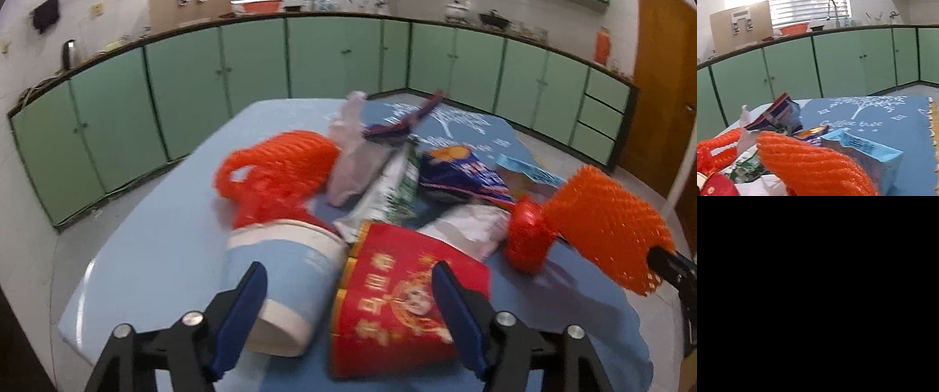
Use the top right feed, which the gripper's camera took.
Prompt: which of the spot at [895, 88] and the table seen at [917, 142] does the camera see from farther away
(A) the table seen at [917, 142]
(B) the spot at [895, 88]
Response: B

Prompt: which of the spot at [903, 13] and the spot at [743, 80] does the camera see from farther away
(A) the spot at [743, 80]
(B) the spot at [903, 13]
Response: B

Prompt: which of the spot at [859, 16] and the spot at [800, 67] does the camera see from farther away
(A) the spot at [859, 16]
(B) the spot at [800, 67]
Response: A

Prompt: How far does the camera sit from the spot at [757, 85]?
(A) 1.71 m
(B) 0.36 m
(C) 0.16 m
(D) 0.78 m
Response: A

